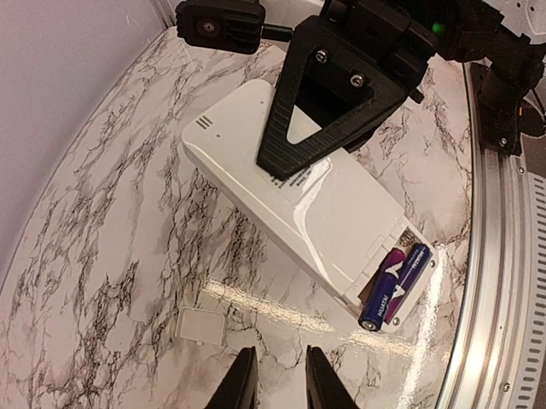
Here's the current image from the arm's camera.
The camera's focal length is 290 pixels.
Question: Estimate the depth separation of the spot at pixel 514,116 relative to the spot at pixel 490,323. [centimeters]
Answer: 9 centimeters.

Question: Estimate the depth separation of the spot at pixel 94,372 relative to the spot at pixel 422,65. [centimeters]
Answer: 16 centimeters.

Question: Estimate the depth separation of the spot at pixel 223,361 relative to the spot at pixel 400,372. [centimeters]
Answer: 4 centimeters.

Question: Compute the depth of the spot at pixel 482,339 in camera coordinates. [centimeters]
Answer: 23 centimeters.

